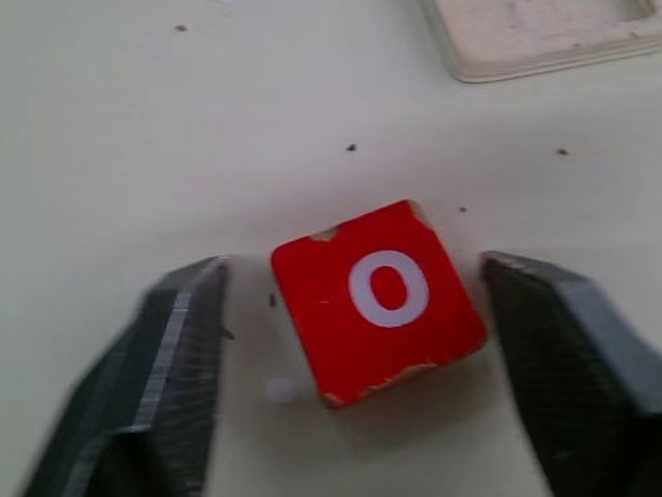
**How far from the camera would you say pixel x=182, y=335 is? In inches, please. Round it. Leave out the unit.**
3

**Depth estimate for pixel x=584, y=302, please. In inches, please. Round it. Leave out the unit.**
3

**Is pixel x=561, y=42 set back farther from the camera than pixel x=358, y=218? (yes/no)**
yes

